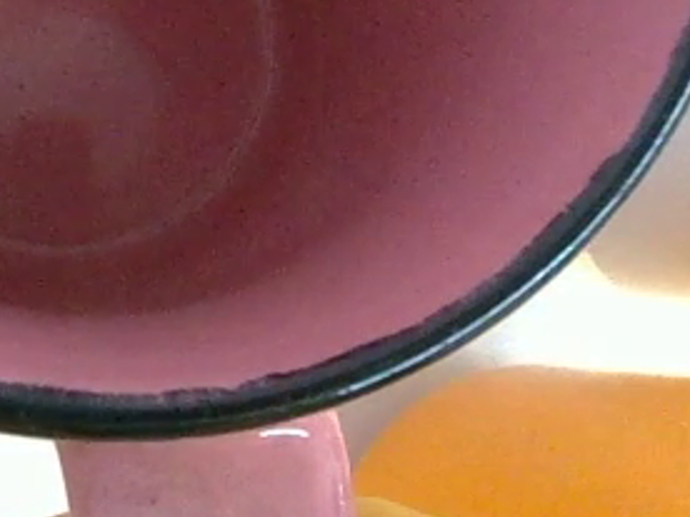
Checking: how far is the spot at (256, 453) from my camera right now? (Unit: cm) 7.1 centimetres
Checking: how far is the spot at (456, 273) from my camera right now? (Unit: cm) 6.7 centimetres
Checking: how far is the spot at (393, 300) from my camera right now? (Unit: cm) 6.6 centimetres
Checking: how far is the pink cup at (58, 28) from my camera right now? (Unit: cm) 13.4 centimetres
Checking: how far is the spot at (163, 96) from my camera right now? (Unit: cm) 13.9 centimetres
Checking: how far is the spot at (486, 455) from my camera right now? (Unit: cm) 15.2 centimetres
